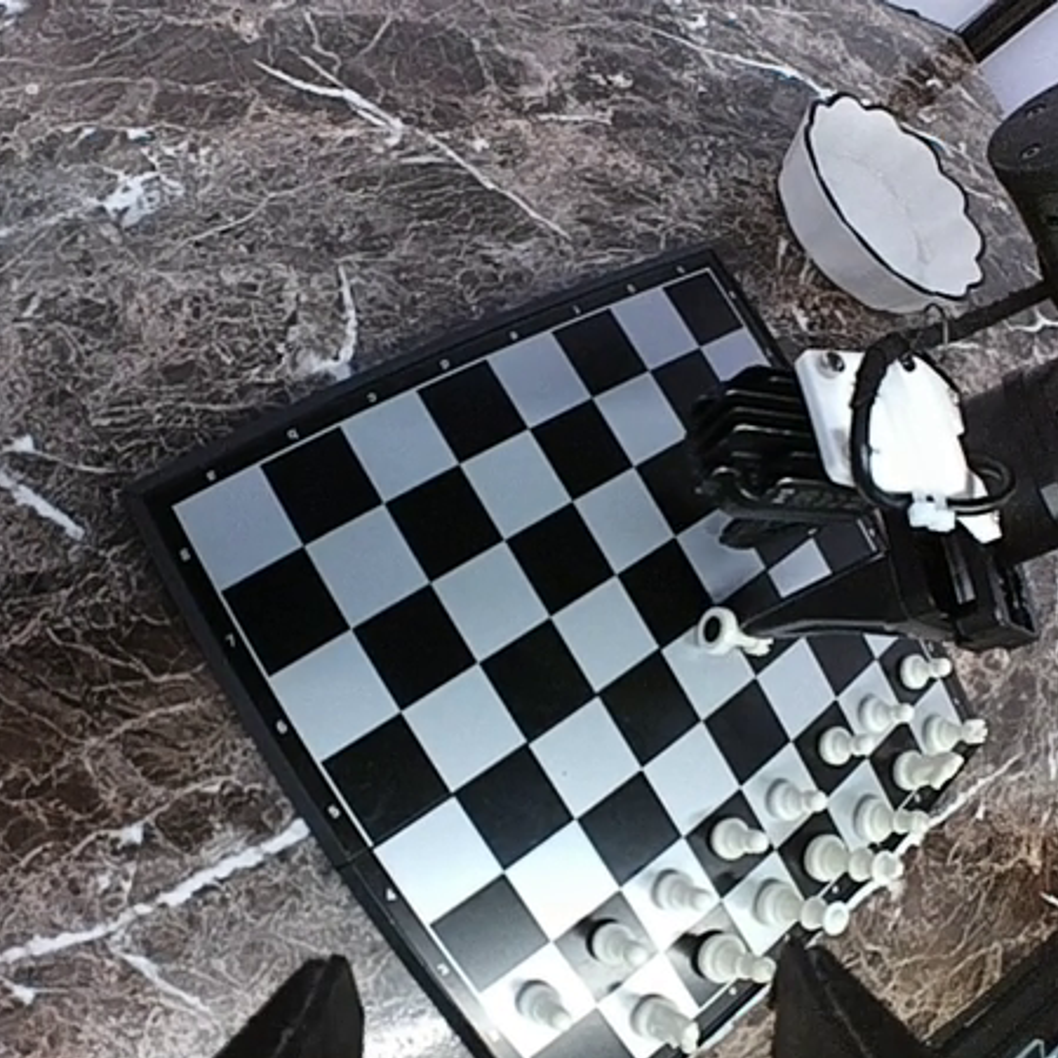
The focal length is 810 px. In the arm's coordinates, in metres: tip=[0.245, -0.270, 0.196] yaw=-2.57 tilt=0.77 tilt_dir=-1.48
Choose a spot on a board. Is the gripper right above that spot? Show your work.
Board: pixel (440, 574)
Spot straight below the gripper: (351, 857)
Gap right in the picture ≈ 0.029 m
Gap up in the picture ≈ 0.095 m
Picture right, in the arm's axes = (cos(yaw), sin(yaw)) = (cos(-2.57), sin(-2.57)) = (-0.841, -0.541)
Picture up, in the arm's axes = (-sin(yaw), cos(yaw)) = (0.541, -0.841)
Move = gap right × picture right + gap up × picture up = 0.029 × (-0.841, -0.541) + 0.095 × (0.541, -0.841) = (0.027, -0.096) m
New position = tip + move = (0.245, -0.270) + (0.027, -0.096) = (0.272, -0.366) m
Distance to move = √(0.027² + (-0.096)²) = 0.100 m
Lined up (within 0.02 m)? 0.100 ≥ 0.02, so no
